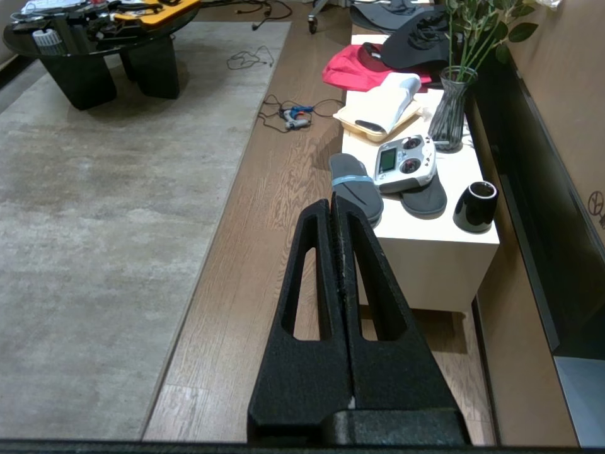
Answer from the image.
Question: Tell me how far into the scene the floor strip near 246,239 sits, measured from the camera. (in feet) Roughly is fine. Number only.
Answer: 5

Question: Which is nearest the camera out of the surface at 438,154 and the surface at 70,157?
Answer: surface at 438,154

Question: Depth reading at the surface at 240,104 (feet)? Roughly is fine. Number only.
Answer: 7

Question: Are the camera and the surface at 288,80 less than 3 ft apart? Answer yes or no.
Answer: No.

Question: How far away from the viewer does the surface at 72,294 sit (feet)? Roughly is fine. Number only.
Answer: 4

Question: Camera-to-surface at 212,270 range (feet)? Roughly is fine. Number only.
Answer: 5

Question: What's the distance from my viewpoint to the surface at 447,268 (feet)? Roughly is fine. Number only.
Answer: 3

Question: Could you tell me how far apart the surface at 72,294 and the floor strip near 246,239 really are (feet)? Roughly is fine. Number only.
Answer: 2

